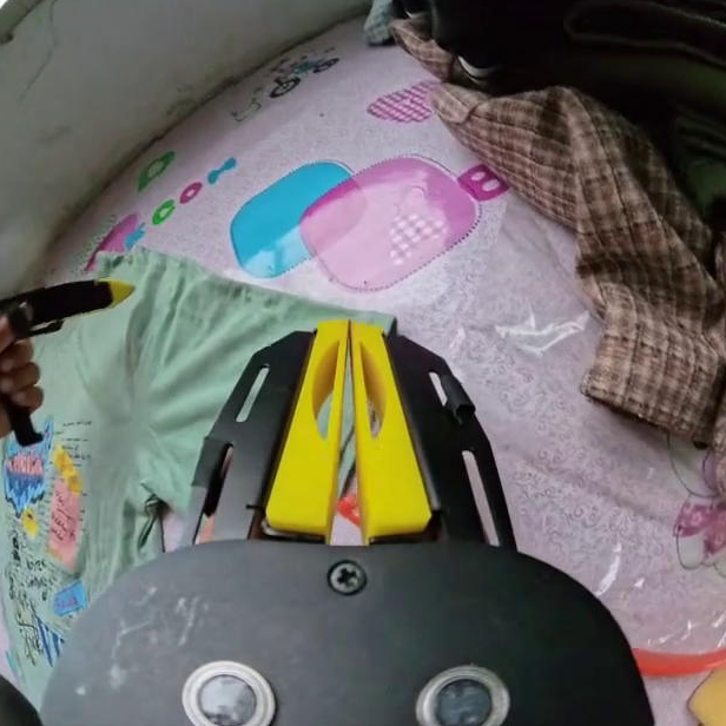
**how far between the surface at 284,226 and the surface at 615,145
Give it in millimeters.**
~292 mm

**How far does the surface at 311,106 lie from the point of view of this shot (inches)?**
~15.4 in

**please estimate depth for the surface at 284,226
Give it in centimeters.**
~31.3 cm

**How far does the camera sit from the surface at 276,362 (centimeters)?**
~9.5 cm

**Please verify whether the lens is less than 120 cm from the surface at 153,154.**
Yes

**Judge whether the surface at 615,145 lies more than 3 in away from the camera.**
Yes

